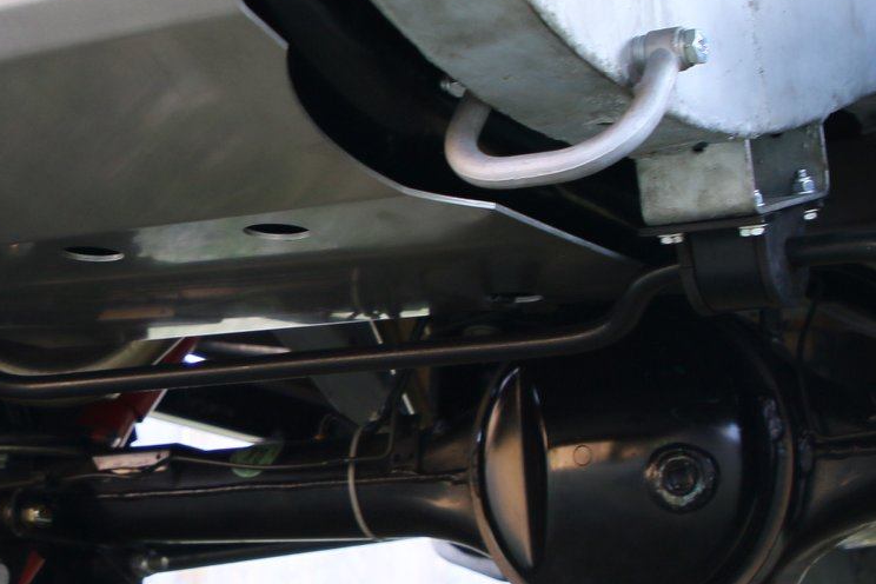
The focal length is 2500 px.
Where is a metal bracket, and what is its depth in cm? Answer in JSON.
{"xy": [732, 179], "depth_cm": 172.3}
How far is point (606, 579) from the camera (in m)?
2.155
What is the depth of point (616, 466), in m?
2.129
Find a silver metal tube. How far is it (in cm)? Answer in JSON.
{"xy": [591, 148], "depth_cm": 156.2}
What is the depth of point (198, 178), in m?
1.751
